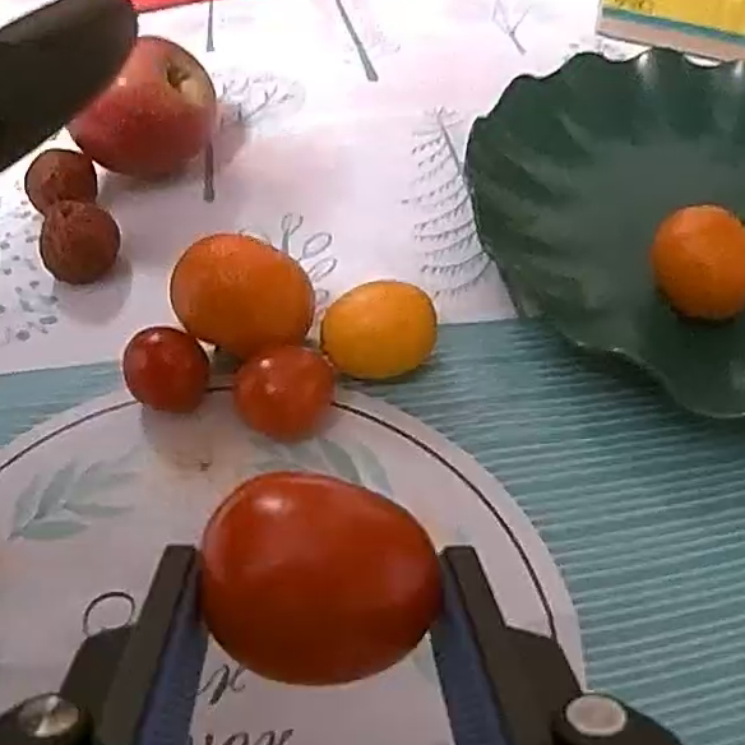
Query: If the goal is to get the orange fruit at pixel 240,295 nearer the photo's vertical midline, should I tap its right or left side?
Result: left
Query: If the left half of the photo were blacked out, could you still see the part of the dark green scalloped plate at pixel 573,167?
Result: yes
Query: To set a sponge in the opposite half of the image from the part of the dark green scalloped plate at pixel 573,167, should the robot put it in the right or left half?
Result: left
